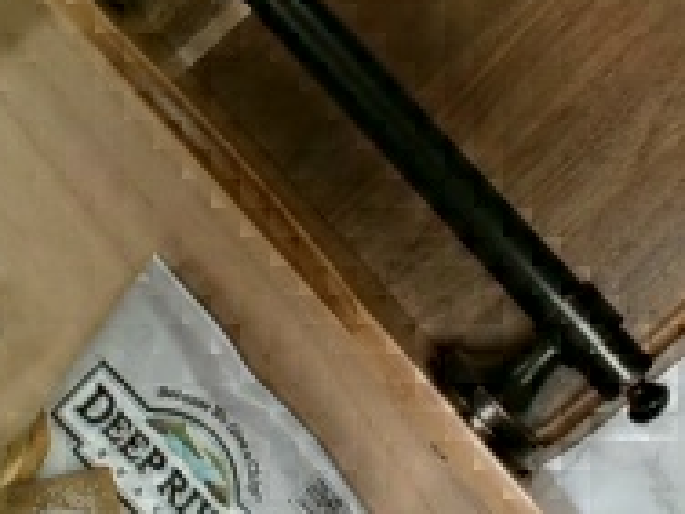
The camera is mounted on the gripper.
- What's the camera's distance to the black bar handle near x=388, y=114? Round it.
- Estimated at 39 centimeters.
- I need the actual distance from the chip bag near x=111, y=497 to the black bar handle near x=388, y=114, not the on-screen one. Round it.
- About 17 centimeters.
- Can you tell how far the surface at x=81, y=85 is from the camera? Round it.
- About 47 centimeters from the camera.
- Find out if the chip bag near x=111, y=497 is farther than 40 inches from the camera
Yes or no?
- no
